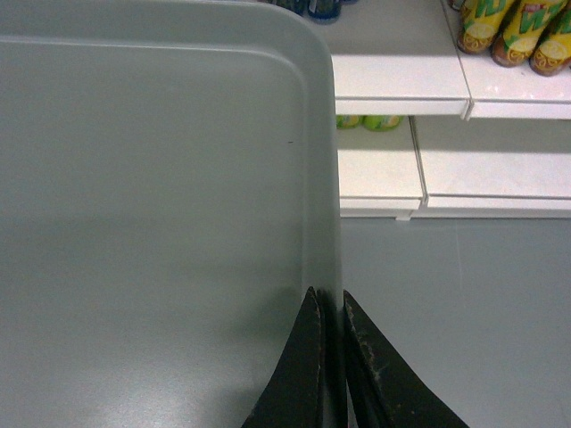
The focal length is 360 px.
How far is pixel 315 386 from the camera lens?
0.065 m

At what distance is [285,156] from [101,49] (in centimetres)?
9.5

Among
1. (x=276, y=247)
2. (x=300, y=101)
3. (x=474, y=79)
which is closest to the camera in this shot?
(x=276, y=247)

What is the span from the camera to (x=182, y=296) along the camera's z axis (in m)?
0.103

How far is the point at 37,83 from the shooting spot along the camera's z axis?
0.461 ft

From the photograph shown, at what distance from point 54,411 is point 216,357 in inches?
1.66

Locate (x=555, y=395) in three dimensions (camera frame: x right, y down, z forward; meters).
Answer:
(0.604, 0.405, 0.813)

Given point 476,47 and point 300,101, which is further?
point 476,47

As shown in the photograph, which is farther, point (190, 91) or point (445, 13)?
point (445, 13)

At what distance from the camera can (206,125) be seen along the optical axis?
0.444ft

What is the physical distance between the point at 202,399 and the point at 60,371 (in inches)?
1.52

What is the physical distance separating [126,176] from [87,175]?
13 mm

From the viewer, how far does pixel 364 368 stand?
7.0cm

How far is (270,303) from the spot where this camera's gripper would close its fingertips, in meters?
0.017

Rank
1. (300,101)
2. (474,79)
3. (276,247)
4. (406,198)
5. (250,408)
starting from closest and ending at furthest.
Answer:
(250,408)
(276,247)
(300,101)
(474,79)
(406,198)

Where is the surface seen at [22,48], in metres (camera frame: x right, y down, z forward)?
(-0.112, -0.072, 0.148)

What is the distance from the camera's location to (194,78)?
0.480 ft

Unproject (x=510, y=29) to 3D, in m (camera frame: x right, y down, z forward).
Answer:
(0.408, -0.355, 0.662)

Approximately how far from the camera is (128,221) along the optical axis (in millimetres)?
115

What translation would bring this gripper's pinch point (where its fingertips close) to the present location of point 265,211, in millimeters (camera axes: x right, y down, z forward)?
(-18, -26, 16)

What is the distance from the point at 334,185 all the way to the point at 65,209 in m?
0.089

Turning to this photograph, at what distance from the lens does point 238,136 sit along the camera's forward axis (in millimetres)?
133

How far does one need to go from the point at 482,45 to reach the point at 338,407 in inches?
32.35

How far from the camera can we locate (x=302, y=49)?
14.5 cm

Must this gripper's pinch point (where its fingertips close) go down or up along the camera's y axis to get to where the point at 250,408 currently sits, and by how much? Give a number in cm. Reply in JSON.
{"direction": "down", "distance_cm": 2.6}

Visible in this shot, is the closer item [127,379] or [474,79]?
[127,379]

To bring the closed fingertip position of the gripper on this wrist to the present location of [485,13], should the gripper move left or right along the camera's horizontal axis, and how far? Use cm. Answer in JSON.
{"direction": "right", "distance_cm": 35.0}
